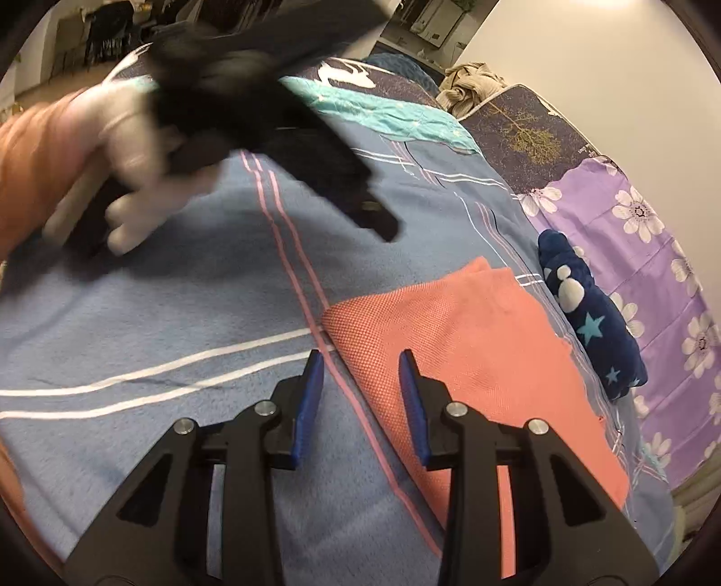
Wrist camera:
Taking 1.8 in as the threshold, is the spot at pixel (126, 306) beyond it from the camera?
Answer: yes
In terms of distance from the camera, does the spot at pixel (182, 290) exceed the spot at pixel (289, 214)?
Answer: no
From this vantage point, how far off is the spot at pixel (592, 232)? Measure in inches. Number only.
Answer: 28.4
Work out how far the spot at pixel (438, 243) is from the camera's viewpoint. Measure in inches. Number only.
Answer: 11.1
